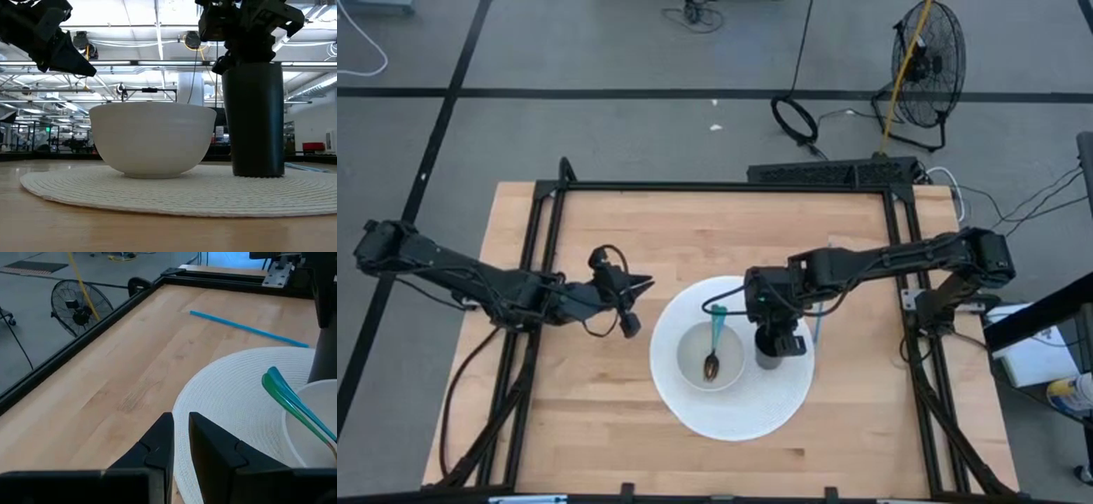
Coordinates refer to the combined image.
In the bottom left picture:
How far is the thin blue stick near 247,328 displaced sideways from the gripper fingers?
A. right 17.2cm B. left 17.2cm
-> A
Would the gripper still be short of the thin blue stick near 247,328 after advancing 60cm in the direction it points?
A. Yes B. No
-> B
